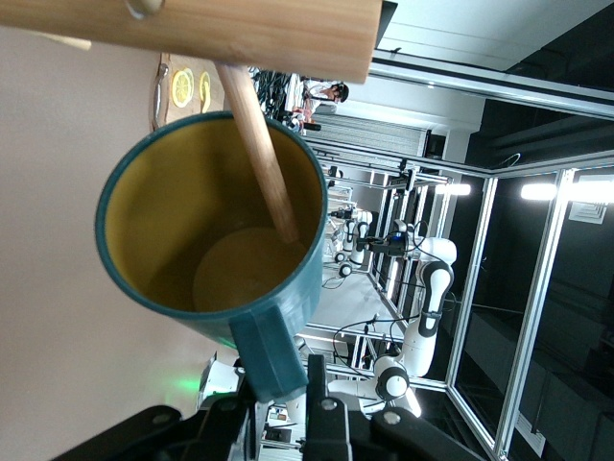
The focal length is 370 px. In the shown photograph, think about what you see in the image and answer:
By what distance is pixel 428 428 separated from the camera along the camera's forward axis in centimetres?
10.5

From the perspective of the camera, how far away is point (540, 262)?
163.4 centimetres

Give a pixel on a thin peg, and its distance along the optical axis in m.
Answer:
[261,144], 0.129 m

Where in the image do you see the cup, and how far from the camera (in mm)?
(183,226), 158 mm

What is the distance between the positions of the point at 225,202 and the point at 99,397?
56.2cm

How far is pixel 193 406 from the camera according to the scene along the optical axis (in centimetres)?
120.4

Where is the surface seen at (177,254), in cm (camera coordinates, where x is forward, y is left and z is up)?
(15.9, 5.7, -0.8)

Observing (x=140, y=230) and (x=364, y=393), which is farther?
(x=364, y=393)

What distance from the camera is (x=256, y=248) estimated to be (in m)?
0.18

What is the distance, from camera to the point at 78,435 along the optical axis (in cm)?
52.7

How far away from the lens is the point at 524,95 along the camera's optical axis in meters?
0.74

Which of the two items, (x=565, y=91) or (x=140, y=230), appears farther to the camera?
(x=565, y=91)

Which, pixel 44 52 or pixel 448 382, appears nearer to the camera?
pixel 44 52

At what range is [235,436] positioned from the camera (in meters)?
0.10

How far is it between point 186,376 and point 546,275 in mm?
1517

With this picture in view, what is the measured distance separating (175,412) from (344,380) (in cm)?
137.0

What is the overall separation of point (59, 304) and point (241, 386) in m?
0.41

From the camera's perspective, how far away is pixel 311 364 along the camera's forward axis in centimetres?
15.0

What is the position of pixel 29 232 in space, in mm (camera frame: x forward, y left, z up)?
(373, 284, 2)
